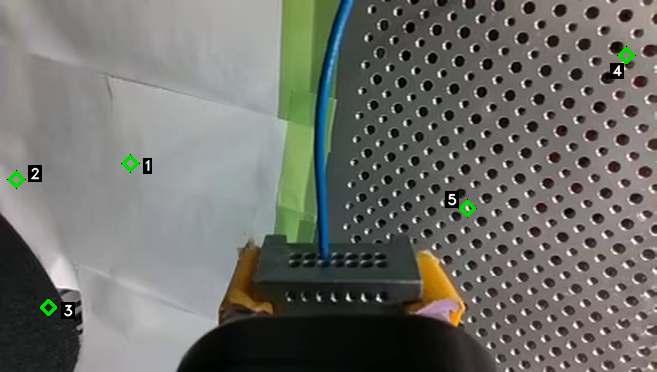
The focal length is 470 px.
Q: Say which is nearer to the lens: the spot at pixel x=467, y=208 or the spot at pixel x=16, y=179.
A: The closer one is the spot at pixel x=467, y=208.
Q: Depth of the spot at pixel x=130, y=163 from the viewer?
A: It's roughly 48.7 cm from the lens.
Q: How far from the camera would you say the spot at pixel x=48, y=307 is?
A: I'd estimate 58.5 cm.
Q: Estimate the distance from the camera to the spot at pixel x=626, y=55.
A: Estimated at 31.3 cm.
